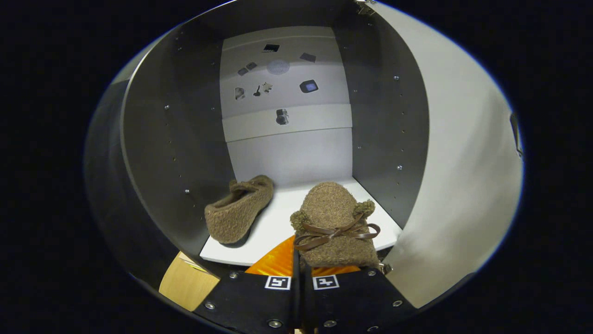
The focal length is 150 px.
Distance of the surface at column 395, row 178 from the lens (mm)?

212 mm from the camera.

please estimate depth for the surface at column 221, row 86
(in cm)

Looks like 30.1 cm.

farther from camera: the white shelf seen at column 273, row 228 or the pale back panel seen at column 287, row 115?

My answer is the pale back panel.

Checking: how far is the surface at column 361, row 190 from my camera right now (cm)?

It's roughly 34.6 cm from the lens.

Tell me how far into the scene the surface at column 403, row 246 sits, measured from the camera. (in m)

Approximately 0.167 m.

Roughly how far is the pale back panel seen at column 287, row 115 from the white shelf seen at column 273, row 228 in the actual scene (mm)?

Close to 292 mm.

